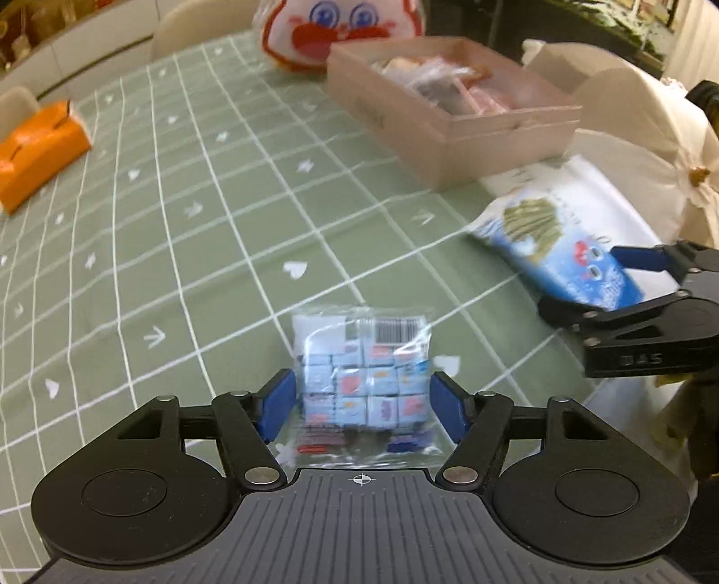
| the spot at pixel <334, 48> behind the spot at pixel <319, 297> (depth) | 3.1 inches. |
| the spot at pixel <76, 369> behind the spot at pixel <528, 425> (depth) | 3.1 inches. |
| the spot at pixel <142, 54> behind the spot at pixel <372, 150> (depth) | 19.4 inches. |
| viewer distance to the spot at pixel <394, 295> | 7.9 inches. |
